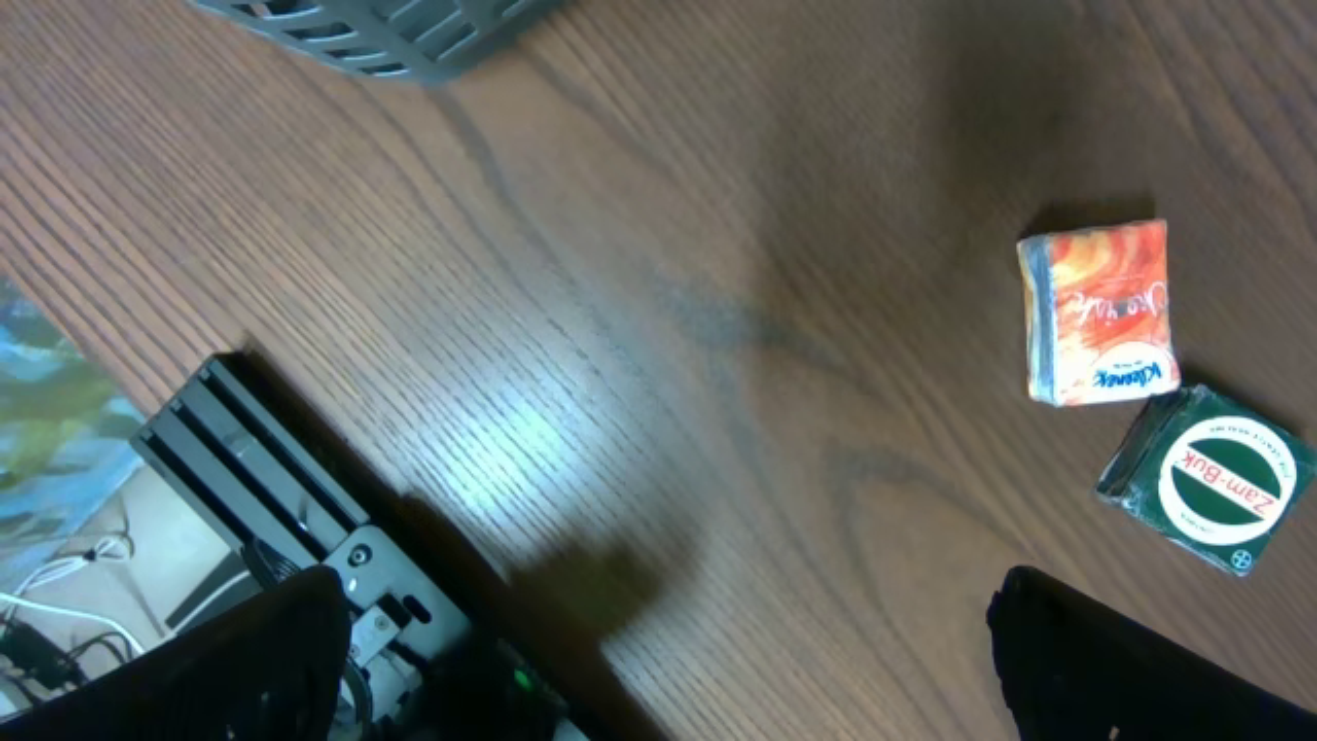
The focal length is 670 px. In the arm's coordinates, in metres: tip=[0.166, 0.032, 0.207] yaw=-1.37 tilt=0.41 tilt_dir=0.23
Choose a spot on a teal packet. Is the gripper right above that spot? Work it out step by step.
Teal packet: at (1208, 472)
Going straight down, the gripper lands at: (666, 420)
Gap right in the image ≈ 0.231 m
Gap up in the image ≈ -0.017 m
Image right, in the arm's axes = (cos(yaw), sin(yaw)) = (cos(-1.37), sin(-1.37)) = (0.199, -0.980)
Image up, in the arm's axes = (-sin(yaw), cos(yaw)) = (0.980, 0.199)
Move = gap right · image right + gap up · image up = 0.231 · (0.199, -0.980) + (-0.017) · (0.980, 0.199) = (0.029, -0.230) m
Goal = tip + move = (0.166, 0.032) + (0.029, -0.230) = (0.195, -0.198) m
Length of the move = √(0.029² + (-0.230)²) = 0.232 m
Lined up (within 0.02 m)? 0.232 ≥ 0.02, so no
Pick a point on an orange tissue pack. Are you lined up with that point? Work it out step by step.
Orange tissue pack: at (1095, 270)
Going straight down, the gripper lands at: (666, 420)
Gap right in the image ≈ 0.175 m
Gap up in the image ≈ 0.067 m
Image right, in the arm's axes = (cos(yaw), sin(yaw)) = (cos(-1.37), sin(-1.37)) = (0.199, -0.980)
Image up, in the arm's axes = (-sin(yaw), cos(yaw)) = (0.980, 0.199)
Move = gap right · image right + gap up · image up = 0.175 · (0.199, -0.980) + 0.067 · (0.980, 0.199) = (0.100, -0.158) m
Goal = tip + move = (0.166, 0.032) + (0.100, -0.158) = (0.266, -0.126) m
Length of the move = √(0.100² + (-0.158)²) = 0.187 m
Lined up (within 0.02 m)? 0.187 ≥ 0.02, so no
